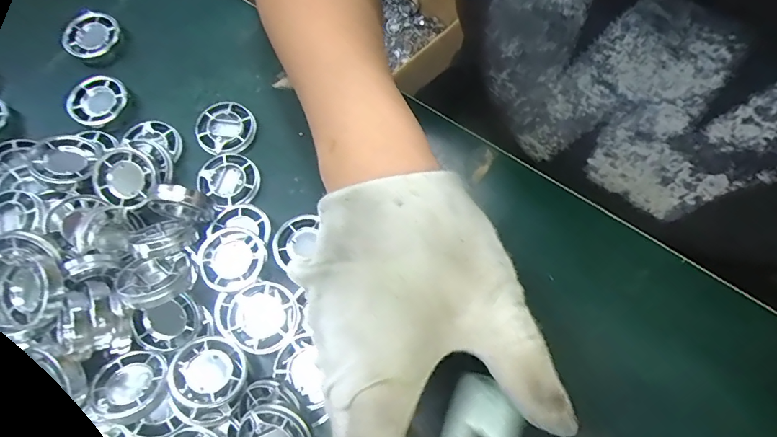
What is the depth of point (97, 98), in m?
0.320
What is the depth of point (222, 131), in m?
0.319
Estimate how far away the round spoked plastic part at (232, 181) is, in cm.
30.9
